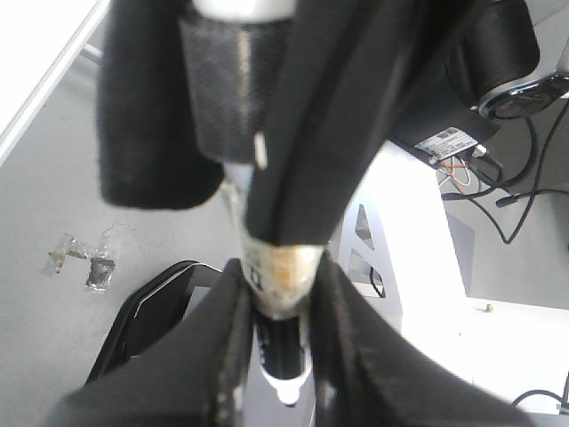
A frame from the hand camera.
Query: Please compare the white cabinet at (419, 266) and the marker at (280, 275) and say which is nearer to the camera.
Result: marker
Query: Depth reading at the surface at (243, 121)? I need it in inches. A rough figure will do. Number only.
Result: 3
Query: Which object lies further away from the lens, the surface at (15, 364) or the surface at (503, 311)?
Result: surface at (15, 364)
